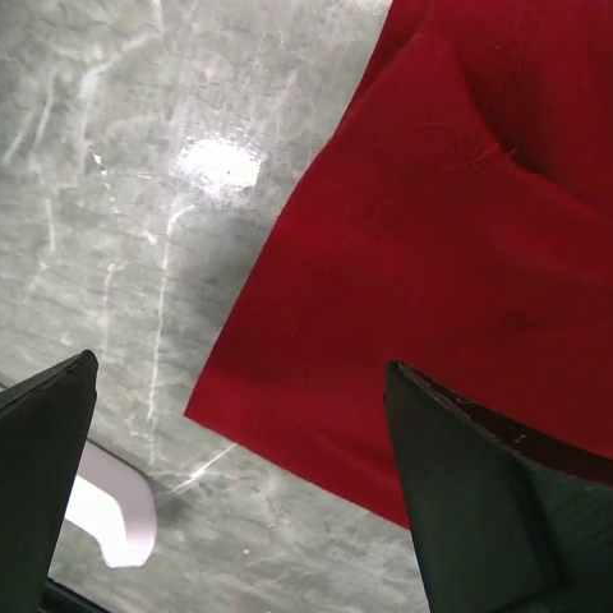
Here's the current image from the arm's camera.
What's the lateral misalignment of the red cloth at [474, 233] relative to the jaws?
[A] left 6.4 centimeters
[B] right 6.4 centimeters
[B] right 6.4 centimeters
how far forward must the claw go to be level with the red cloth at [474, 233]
2.0 centimeters
